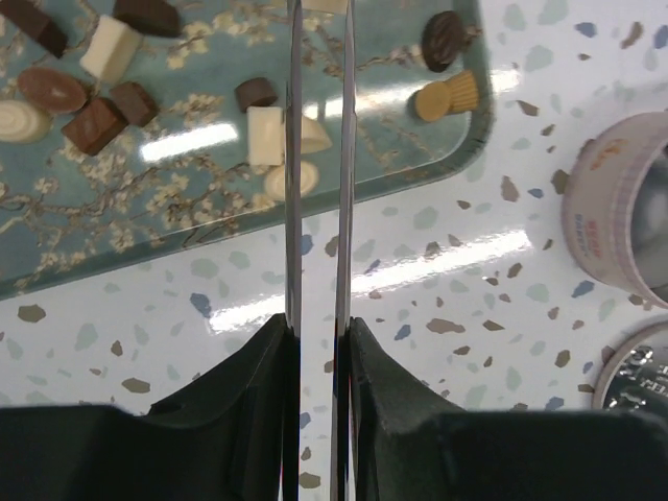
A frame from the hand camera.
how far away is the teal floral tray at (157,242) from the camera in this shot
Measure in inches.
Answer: 11.1
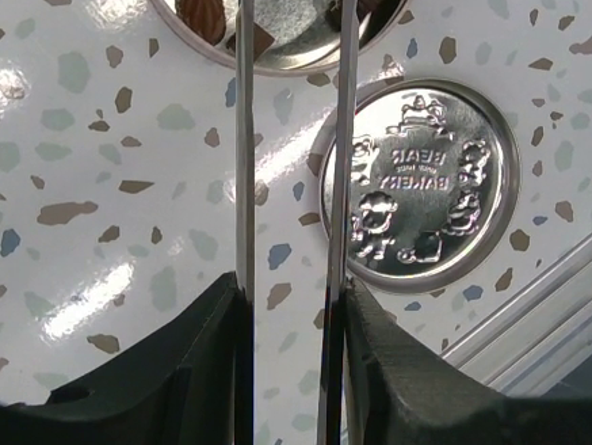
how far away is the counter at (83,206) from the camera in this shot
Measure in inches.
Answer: 11.6
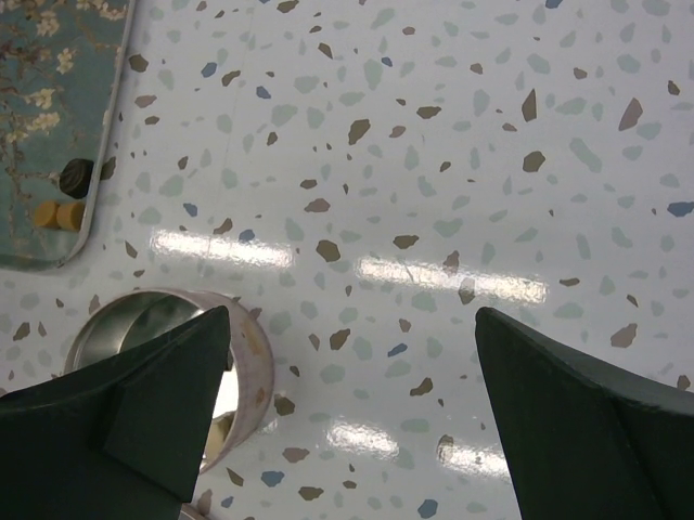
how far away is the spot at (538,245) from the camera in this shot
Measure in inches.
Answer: 12.6
